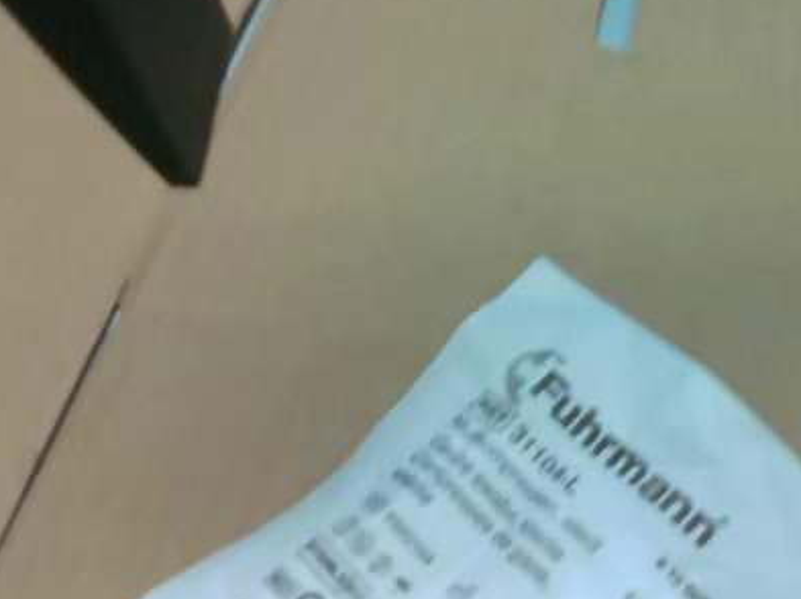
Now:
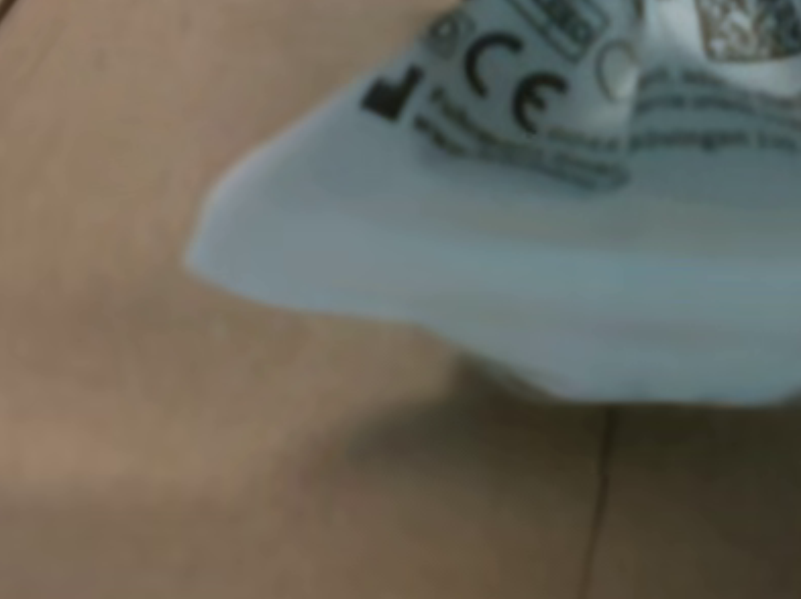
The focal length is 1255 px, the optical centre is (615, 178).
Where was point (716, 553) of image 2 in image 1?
out of view
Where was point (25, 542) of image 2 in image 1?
out of view
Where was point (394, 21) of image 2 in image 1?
[331, 383]
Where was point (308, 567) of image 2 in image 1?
out of view
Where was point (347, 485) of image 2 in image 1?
out of view
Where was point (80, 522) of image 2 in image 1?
out of view
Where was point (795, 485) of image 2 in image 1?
out of view
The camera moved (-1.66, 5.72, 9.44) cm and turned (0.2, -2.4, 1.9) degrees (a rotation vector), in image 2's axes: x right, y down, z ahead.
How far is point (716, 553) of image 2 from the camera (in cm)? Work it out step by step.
In image 1: out of view, so can't triangulate
Depth ≈ 9.9 cm
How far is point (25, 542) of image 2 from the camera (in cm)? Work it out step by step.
In image 1: out of view, so can't triangulate
Depth ≈ 9.9 cm
